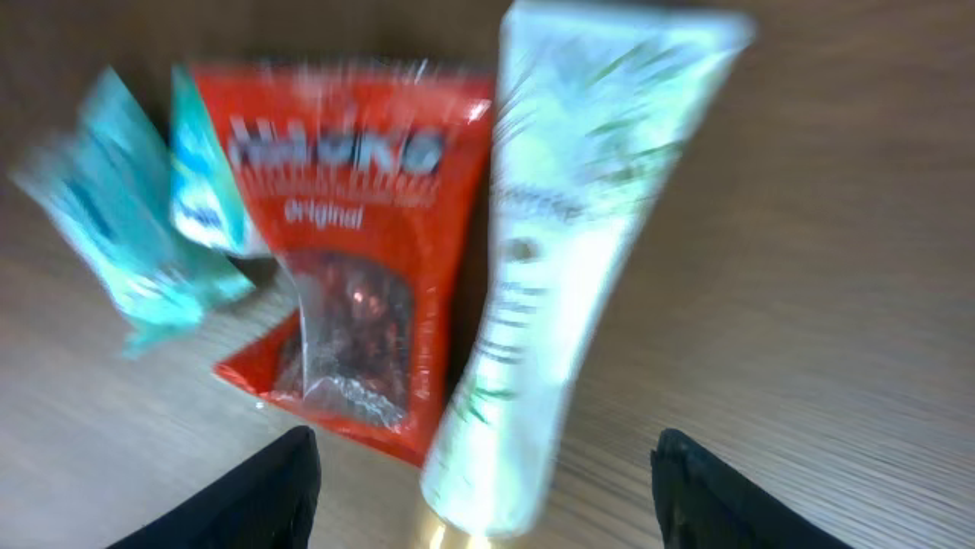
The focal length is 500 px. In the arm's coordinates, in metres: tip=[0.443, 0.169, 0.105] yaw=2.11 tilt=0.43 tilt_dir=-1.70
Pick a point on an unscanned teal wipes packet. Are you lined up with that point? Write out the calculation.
Unscanned teal wipes packet: pixel (96, 176)
Where the gripper would land: (560, 344)
Gap right in the picture: about -0.231 m
Gap up in the picture: about 0.056 m
Picture right, in the arm's axes = (cos(yaw), sin(yaw)) = (cos(2.11), sin(2.11)) = (-0.513, 0.858)
Picture up, in the arm's axes = (-sin(yaw), cos(yaw)) = (-0.858, -0.513)
Move = gap right * picture right + gap up * picture up = -0.231 * (-0.513, 0.858) + 0.056 * (-0.858, -0.513) = (0.070, -0.227) m
Target = tip + move = (0.443, 0.169) + (0.070, -0.227) = (0.513, -0.058) m
Length of the move = sqrt(0.070^2 + (-0.227)^2) = 0.238 m
Lined up (within 0.02 m)? 0.238 >= 0.02, so no
